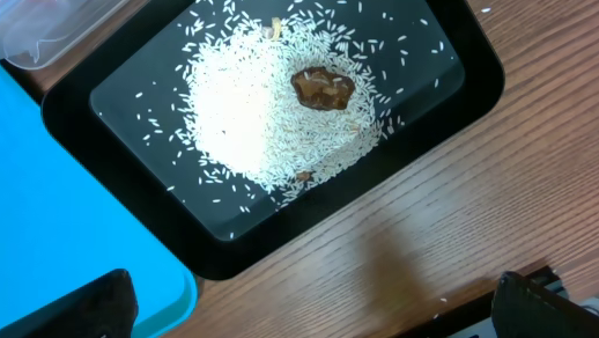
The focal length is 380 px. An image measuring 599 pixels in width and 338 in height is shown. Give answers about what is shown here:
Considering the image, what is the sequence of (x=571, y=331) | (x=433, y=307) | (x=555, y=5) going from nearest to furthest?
(x=571, y=331)
(x=555, y=5)
(x=433, y=307)

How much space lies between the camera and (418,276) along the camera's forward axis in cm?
35.1

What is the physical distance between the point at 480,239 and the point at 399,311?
106mm

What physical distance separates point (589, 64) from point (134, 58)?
343mm

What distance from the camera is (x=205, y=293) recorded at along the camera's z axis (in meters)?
0.362

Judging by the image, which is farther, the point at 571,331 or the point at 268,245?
the point at 268,245

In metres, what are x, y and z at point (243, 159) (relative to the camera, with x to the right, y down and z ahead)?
(-0.045, -0.008, 0.306)

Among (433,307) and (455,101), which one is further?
(433,307)

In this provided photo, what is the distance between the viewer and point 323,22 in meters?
0.264

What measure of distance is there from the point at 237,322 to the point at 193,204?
0.440ft

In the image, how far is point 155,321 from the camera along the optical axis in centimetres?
37.1

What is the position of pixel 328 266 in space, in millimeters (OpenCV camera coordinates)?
(27, 90, 349)

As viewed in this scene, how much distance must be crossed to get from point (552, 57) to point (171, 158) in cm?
30.6

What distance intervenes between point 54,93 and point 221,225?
0.523 feet

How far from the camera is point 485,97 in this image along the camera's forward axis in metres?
0.258

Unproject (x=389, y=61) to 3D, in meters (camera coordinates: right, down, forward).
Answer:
(0.067, -0.080, 0.274)

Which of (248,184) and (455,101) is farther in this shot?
(248,184)

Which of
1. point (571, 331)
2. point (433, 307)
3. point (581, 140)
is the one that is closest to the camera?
point (571, 331)

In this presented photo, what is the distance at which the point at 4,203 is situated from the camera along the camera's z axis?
0.325 metres

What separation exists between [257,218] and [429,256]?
0.161 meters

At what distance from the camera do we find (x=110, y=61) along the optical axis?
26.9 centimetres

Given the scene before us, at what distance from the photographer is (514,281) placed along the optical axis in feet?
0.281

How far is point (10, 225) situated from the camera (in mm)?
333
